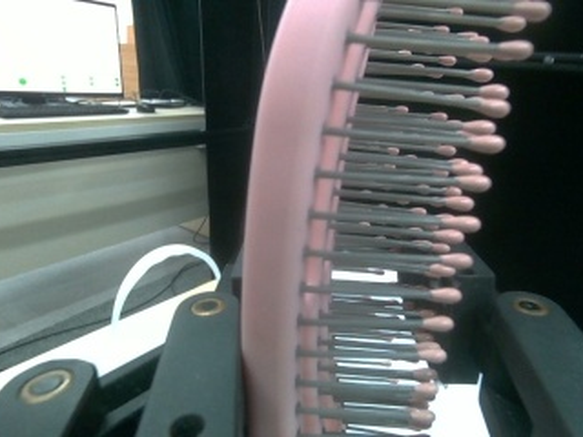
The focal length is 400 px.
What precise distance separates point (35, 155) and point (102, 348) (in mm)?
682

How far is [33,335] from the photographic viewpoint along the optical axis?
1468mm

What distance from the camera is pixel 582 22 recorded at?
0.866 meters

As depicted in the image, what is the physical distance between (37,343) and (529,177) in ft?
5.494

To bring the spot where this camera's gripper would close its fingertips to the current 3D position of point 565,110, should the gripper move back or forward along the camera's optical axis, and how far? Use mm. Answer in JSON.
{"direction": "forward", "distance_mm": 804}

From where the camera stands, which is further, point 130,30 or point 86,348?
point 130,30

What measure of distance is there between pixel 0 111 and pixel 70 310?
753mm

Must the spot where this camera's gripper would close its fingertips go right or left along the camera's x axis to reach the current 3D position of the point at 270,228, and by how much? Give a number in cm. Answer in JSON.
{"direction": "left", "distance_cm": 1.8}

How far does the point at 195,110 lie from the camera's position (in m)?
1.809

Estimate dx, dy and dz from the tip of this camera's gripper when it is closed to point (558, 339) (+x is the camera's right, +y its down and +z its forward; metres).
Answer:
(0.028, 0.012, -0.052)

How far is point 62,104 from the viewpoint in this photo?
4.968ft

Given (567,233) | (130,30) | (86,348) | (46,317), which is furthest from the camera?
(130,30)

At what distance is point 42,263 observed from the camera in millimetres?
1394

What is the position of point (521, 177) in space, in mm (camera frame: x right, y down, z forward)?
(603, -107, 1003)

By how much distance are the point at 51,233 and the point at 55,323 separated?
382mm

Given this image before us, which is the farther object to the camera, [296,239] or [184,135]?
[184,135]

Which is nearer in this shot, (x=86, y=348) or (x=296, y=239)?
(x=296, y=239)

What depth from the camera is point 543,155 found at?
0.964 m

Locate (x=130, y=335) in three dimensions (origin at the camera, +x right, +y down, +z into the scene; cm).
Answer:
(-18.5, 13.5, 46.2)

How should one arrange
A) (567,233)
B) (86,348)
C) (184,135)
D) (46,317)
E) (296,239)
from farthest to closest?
(46,317)
(184,135)
(567,233)
(86,348)
(296,239)

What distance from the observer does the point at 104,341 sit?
0.451m

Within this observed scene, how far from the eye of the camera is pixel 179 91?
6.753 ft

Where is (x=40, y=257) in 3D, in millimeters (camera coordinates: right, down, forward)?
(-857, 134, 1386)

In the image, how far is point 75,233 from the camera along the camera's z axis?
145.5 centimetres

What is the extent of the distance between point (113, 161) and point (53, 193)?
23.2 cm

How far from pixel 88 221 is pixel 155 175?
0.312 m

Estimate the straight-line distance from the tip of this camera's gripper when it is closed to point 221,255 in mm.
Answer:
1467
